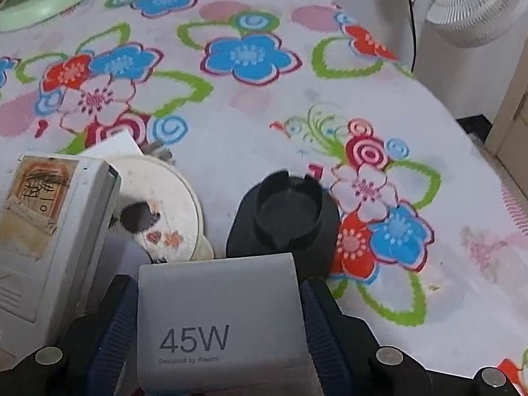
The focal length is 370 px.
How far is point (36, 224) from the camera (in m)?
0.116
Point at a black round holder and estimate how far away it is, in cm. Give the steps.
Location: (287, 214)
Edge pixels: (239, 206), (336, 239)
Size in the image = √((336 - 239)² + (239 - 206)²) = 102 px
True size ≈ 5.4 cm
Depth = focal length × true size / size in the image = 370 × 5.4 / 102 = 19.6 cm
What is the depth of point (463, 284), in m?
0.153
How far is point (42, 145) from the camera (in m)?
0.251
